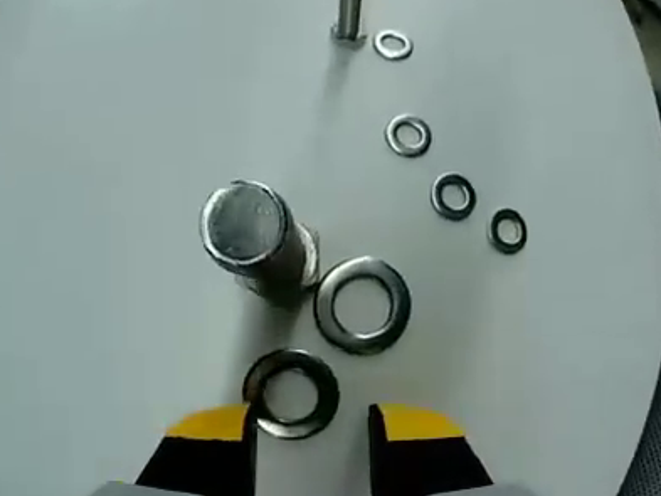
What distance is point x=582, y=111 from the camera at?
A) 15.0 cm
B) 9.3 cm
A

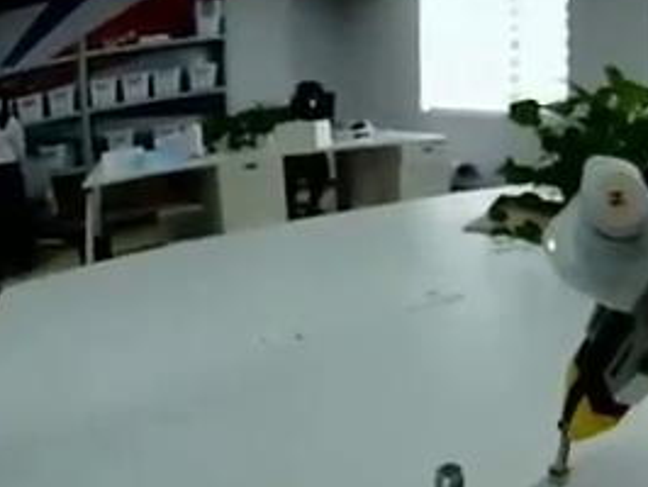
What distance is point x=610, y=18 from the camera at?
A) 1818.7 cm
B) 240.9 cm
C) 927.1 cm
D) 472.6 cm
B

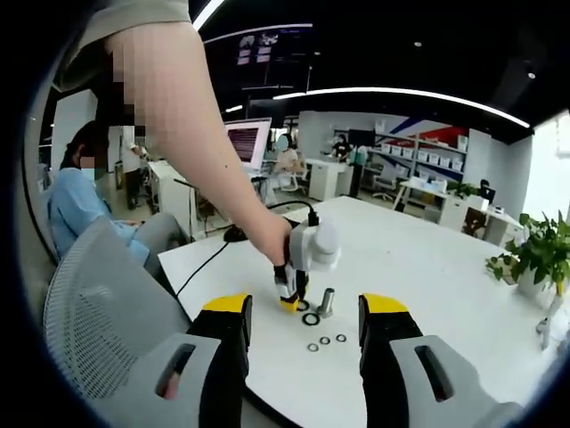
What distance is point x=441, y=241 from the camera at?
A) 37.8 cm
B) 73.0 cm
B

